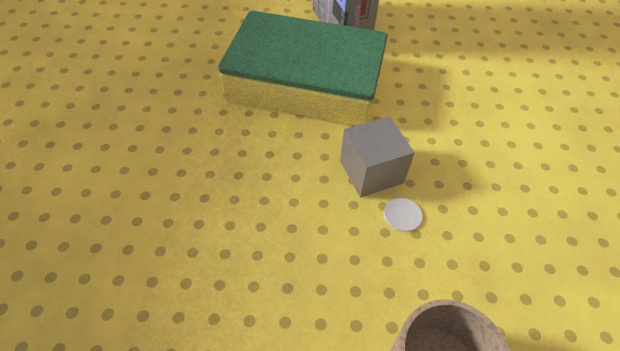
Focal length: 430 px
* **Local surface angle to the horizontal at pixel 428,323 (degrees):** 88
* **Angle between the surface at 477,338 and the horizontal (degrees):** 88
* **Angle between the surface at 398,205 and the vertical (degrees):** 90
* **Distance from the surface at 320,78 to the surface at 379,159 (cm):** 8
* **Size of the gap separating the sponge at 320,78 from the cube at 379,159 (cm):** 2
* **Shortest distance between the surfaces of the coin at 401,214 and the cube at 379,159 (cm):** 1
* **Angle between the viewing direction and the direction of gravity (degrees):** 36
